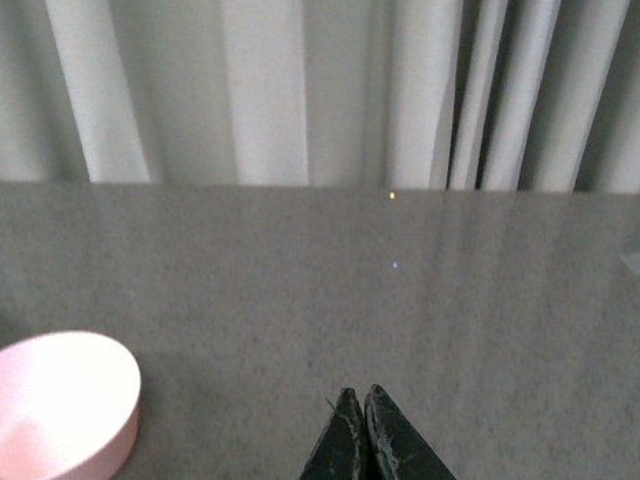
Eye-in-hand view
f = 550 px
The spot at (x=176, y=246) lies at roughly 547 millimeters from the camera.
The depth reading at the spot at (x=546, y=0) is 517 millimeters.
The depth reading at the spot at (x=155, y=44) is 597 millimeters.
